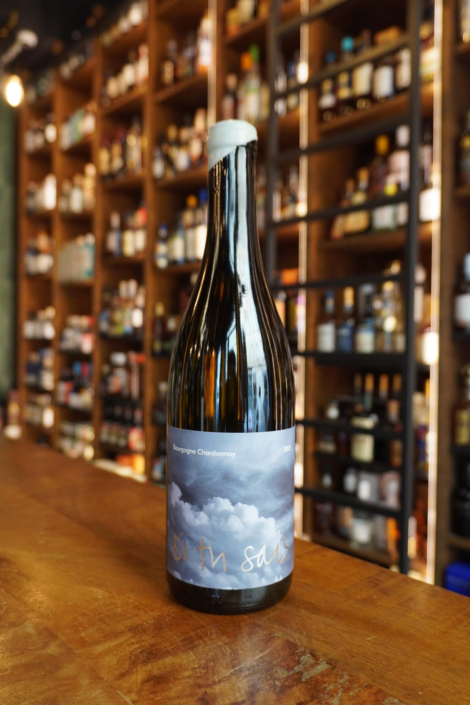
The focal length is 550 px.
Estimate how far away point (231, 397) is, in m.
0.314
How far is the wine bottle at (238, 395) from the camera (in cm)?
35.5
